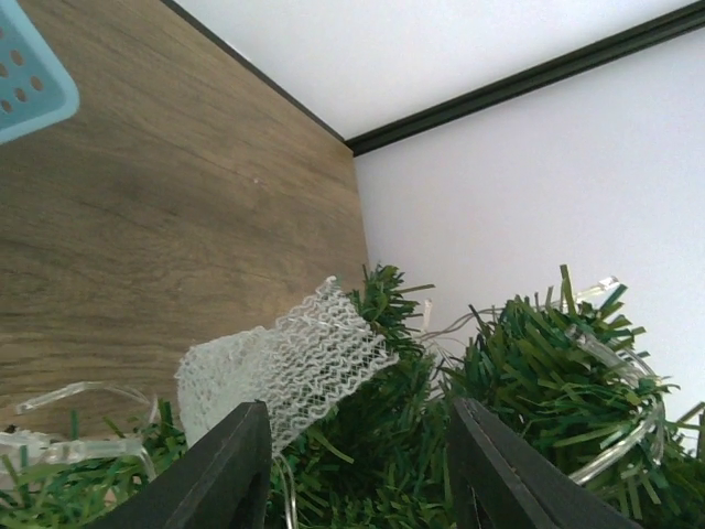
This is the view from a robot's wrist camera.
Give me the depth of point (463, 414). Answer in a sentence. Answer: Looking through the camera, point (463, 414) is about 87 millimetres away.
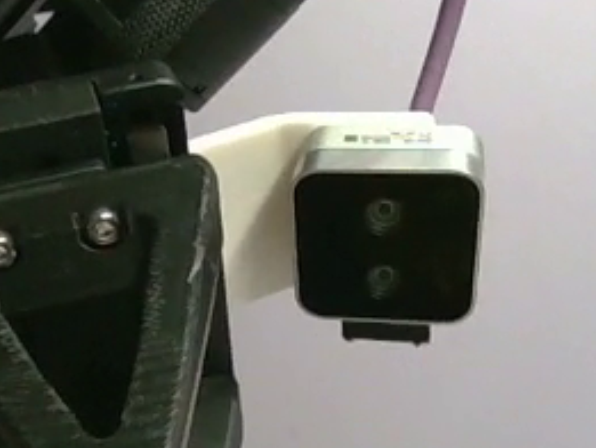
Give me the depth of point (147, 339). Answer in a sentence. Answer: Looking through the camera, point (147, 339) is about 155 millimetres away.
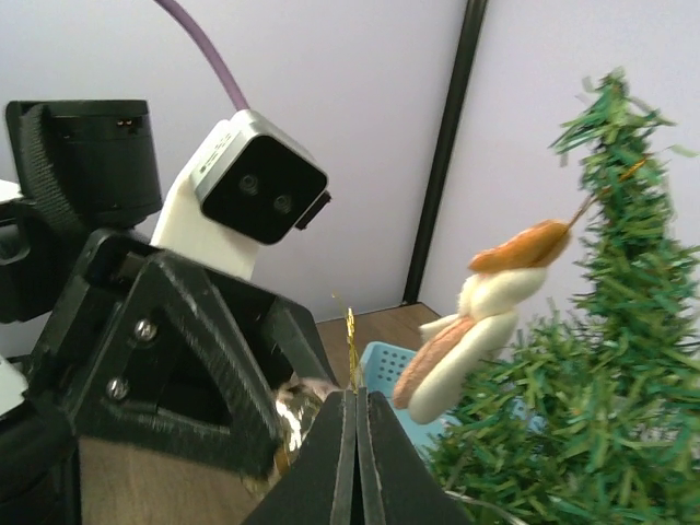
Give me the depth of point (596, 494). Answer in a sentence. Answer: Looking through the camera, point (596, 494) is about 151 millimetres away.
